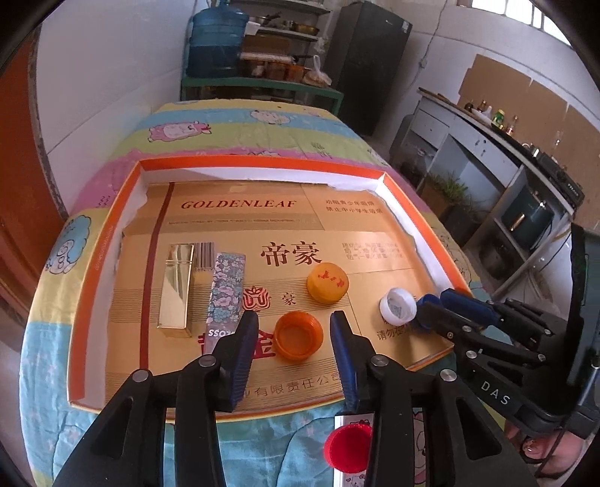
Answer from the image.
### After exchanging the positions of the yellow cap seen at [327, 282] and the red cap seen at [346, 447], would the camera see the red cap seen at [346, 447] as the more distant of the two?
Yes.

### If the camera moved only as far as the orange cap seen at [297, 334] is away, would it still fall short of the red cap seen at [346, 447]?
No.

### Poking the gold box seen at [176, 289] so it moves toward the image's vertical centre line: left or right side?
Left.

